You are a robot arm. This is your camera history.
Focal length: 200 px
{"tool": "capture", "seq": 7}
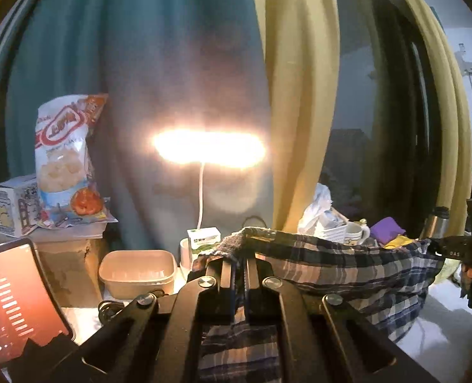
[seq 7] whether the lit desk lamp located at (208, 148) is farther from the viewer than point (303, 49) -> no
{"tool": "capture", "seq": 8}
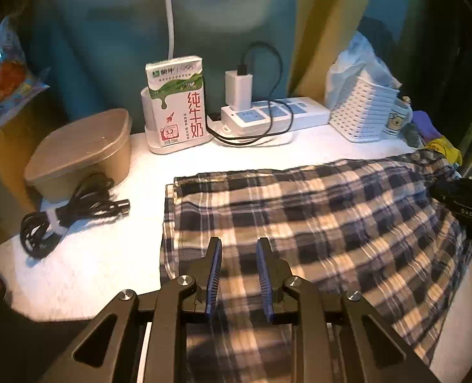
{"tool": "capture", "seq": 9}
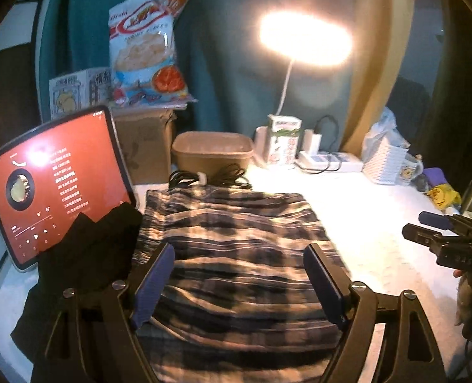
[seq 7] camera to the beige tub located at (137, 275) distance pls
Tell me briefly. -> About 12.4 inches from the camera.
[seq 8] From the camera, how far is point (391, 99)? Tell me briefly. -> Point (391, 99) sits about 8.9 inches away.
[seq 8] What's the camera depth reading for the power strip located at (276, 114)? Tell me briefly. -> The camera is 10.8 inches from the power strip located at (276, 114).
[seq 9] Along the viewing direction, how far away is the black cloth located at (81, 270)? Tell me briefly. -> 6.0 inches from the camera.
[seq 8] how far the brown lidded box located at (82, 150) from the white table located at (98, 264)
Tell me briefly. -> I'd say 4.9 inches.
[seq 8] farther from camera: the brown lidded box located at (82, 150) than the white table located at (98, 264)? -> yes
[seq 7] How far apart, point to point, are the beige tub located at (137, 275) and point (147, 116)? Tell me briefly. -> Approximately 12.0 inches.
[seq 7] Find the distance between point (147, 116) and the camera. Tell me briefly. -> Its depth is about 12.7 inches.
